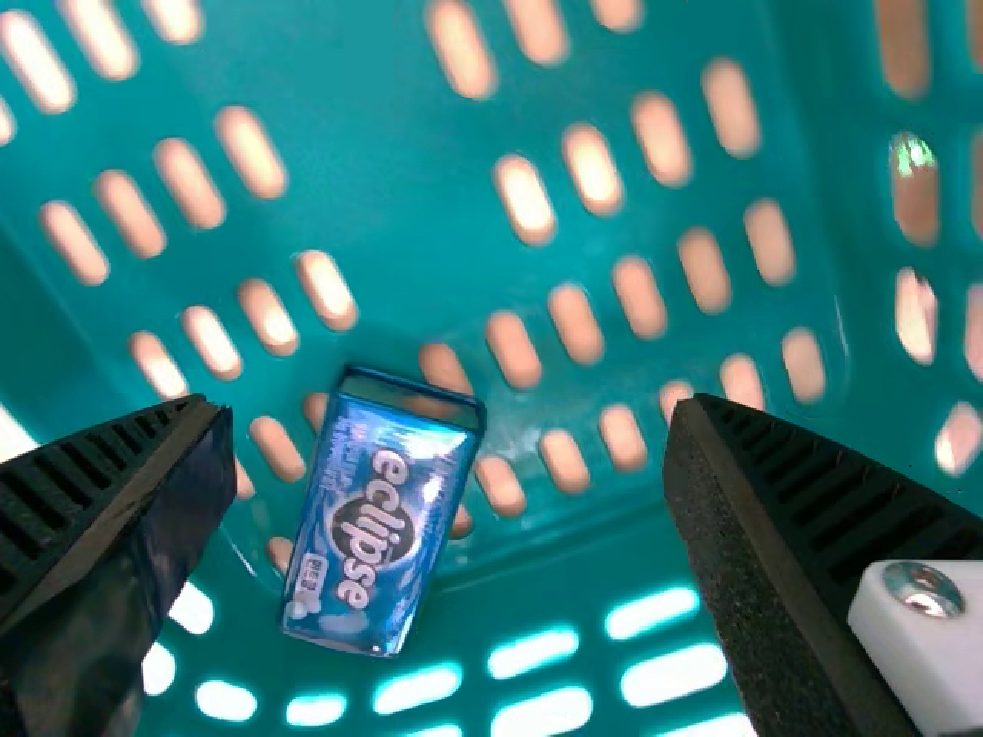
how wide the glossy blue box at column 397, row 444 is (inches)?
About 1.5 inches.
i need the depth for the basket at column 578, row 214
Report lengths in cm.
Close to 15.1 centimeters.
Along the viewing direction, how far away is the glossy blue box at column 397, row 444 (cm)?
Estimated at 15.5 centimeters.
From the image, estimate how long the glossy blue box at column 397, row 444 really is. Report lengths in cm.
Somewhere around 8.1 centimeters.
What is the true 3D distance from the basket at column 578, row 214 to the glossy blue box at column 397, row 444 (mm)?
Somewhere around 75 millimeters.
